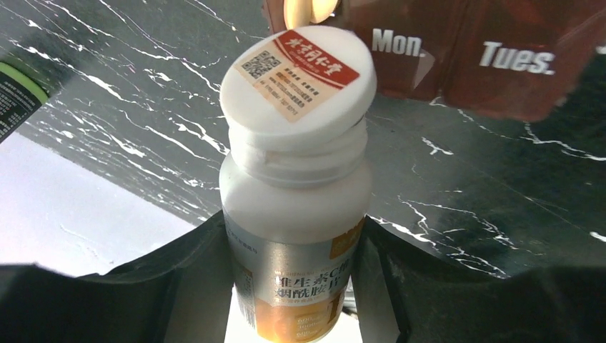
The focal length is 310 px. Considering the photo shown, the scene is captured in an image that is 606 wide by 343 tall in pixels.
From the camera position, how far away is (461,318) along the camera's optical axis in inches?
2.02

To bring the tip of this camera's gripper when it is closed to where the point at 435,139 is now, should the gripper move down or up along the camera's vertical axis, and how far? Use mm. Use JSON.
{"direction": "up", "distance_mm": 34}

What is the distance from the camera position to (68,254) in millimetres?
548

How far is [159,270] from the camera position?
0.072 meters

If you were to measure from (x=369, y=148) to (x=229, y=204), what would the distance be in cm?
9.8

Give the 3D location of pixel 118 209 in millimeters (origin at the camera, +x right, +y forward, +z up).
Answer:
(-345, 592, -67)

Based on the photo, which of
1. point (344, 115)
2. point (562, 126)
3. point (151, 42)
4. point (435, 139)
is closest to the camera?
point (344, 115)

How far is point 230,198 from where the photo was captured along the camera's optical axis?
0.090m

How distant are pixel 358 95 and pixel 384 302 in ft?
0.182

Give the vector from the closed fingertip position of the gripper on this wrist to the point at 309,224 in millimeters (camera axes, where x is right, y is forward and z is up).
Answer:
(6, -65, 4)

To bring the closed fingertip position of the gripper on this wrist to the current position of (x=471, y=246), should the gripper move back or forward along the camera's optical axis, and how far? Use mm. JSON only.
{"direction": "forward", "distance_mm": 59}

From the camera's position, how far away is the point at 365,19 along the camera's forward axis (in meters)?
0.082

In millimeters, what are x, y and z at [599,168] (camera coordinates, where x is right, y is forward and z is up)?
(115, 116, 2)

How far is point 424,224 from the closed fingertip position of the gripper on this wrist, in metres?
0.108

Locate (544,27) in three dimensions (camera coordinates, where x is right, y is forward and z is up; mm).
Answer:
(54, 67, 32)

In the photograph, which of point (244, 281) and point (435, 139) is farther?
point (435, 139)

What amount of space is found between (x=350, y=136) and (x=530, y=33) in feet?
0.152

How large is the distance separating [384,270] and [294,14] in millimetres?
78

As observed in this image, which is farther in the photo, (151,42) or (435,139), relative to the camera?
(151,42)

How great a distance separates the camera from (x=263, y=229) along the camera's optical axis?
8.7 cm

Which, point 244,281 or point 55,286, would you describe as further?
point 244,281

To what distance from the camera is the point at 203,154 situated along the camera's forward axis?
274 millimetres

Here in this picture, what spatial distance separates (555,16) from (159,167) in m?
0.372

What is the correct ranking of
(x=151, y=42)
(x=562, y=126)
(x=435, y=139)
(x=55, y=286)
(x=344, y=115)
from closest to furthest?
(x=55, y=286)
(x=344, y=115)
(x=562, y=126)
(x=435, y=139)
(x=151, y=42)

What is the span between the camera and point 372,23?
0.271 feet

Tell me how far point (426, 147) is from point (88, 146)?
450mm

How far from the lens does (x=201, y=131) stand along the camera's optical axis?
0.236m
